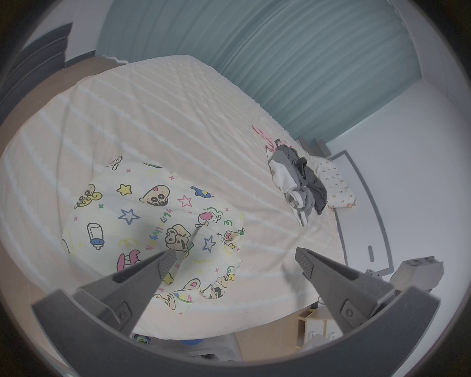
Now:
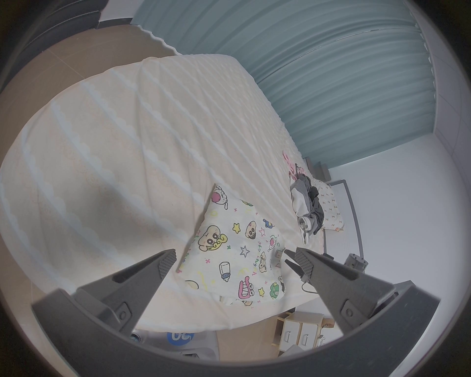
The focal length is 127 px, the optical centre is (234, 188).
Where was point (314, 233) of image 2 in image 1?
[318, 213]
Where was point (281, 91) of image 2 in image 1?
[249, 74]
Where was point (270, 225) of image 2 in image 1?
[206, 194]
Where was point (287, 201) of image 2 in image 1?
[261, 175]
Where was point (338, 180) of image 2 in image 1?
[338, 152]
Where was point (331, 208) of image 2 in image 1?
[337, 183]
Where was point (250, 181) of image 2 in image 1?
[184, 150]
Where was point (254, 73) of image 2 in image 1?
[216, 65]
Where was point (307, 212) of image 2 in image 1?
[296, 185]
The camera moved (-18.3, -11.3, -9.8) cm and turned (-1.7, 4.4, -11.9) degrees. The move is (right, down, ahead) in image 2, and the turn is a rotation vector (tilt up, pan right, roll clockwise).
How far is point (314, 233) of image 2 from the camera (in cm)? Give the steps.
Same point in image 1: (318, 213)
Lens distortion: too large to triangulate
Estimated depth ≈ 88.9 cm
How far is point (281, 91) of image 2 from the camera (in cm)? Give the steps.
Same point in image 1: (249, 74)
Lens distortion: too large to triangulate
Estimated depth ≈ 110.8 cm
